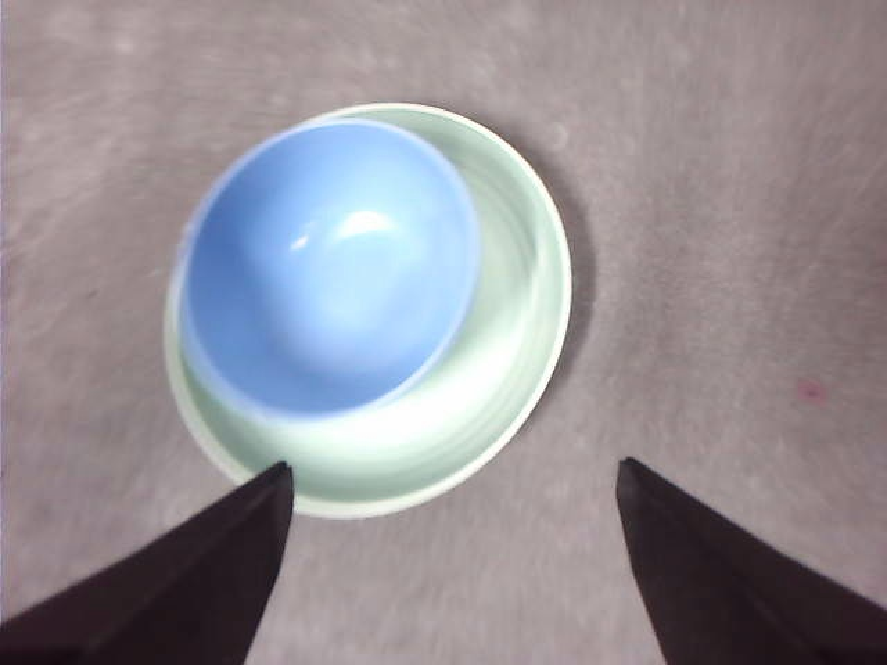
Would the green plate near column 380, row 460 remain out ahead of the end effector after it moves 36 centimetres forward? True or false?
false
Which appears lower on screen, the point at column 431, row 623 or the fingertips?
the point at column 431, row 623
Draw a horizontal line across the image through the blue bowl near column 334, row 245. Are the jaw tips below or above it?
below
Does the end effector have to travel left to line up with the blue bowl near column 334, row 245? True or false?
true
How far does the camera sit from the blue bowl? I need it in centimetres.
33.7 centimetres
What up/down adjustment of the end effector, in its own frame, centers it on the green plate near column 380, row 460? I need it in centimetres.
down 9.5 centimetres
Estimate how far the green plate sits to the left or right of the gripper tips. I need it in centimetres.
left 3.6 centimetres
